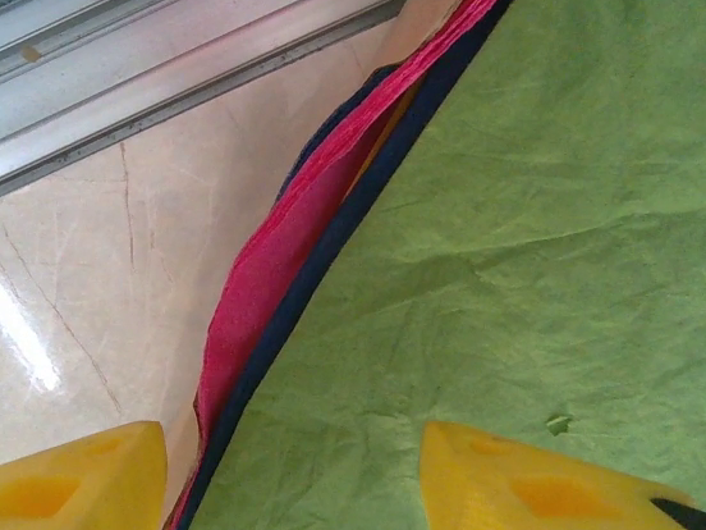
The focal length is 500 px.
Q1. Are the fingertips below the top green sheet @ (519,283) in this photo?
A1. Yes.

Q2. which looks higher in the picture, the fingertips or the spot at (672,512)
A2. The fingertips are higher in the picture.

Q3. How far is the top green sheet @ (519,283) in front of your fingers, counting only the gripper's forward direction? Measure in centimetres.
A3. It's 6.2 centimetres.

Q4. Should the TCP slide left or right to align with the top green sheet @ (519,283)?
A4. Going by the photo, right.

